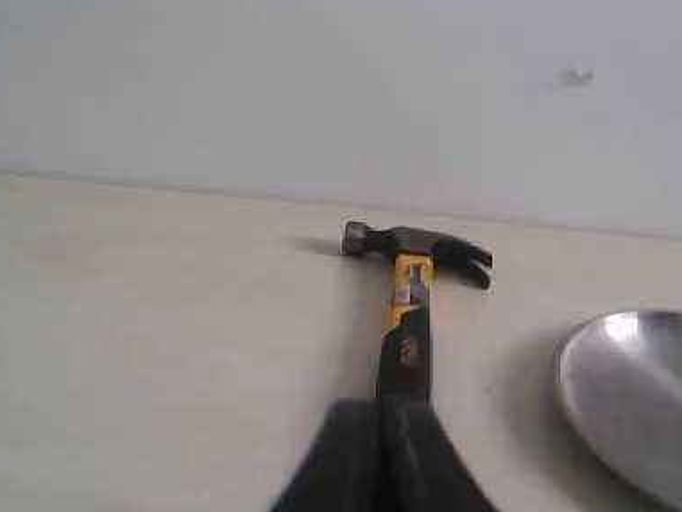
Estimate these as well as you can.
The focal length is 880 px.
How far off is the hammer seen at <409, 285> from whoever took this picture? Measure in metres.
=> 0.557 metres
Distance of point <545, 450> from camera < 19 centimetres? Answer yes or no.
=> no
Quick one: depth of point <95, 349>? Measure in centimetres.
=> 49.8 centimetres
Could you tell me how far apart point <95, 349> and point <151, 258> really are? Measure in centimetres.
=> 11.3 centimetres
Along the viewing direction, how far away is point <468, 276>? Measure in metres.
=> 0.614 metres
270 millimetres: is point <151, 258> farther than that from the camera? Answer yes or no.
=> yes
